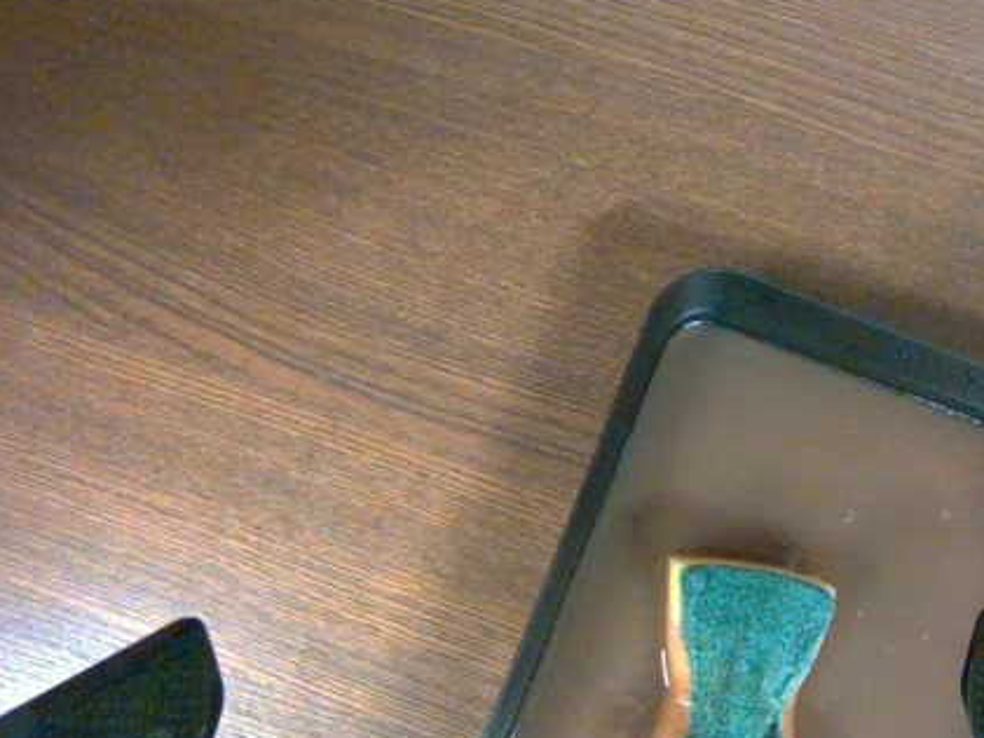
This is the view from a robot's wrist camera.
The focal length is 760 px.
Which word, right or left, makes 'the sponge at (748,610) is not to the ___ of the gripper' false from the camera's view?
Right
In an upside-down mirrored copy of this picture, flipped only top to bottom, which half holds the sponge at (748,610): left or right?
Right
